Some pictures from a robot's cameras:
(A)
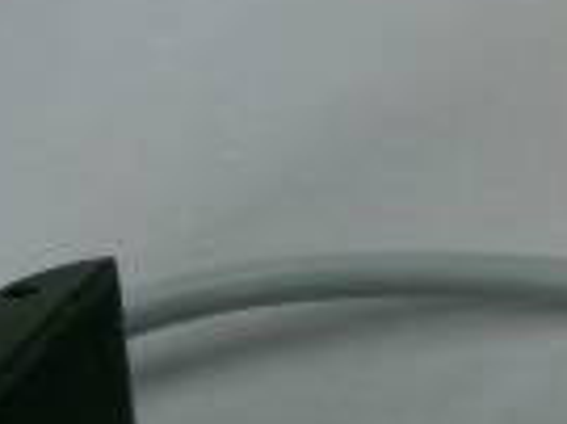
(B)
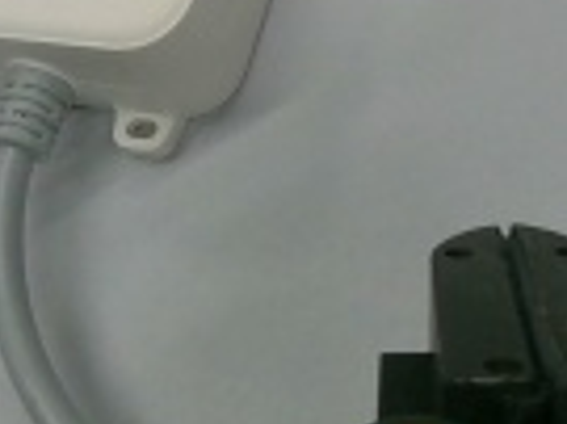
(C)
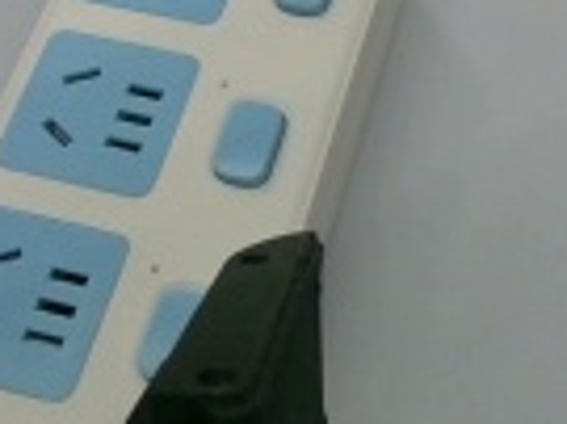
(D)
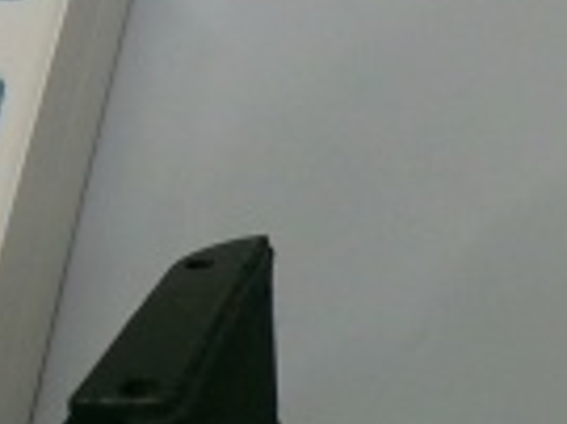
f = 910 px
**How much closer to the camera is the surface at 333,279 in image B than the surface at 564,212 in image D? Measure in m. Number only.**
0.035

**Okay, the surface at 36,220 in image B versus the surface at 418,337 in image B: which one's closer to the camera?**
surface at 418,337 in image B

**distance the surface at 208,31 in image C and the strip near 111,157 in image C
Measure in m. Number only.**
0.035

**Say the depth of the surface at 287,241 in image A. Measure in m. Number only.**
0.158

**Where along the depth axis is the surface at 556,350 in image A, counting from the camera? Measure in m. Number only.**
0.138

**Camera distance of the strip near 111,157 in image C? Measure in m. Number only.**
0.193

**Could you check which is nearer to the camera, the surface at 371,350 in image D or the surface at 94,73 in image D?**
surface at 371,350 in image D

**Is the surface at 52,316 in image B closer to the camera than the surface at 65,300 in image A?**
no

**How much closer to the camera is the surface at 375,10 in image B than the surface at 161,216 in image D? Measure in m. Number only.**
0.041

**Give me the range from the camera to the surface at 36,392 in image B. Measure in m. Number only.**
0.170

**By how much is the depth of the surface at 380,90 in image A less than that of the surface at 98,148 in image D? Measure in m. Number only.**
0.077

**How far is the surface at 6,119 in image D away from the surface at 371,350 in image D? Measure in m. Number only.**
0.098

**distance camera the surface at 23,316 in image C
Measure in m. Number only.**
0.182

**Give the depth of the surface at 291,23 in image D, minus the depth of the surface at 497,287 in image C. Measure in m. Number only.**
0.052

